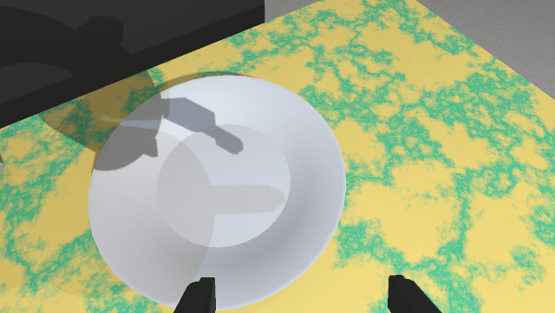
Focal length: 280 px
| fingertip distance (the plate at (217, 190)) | 0.150 m |
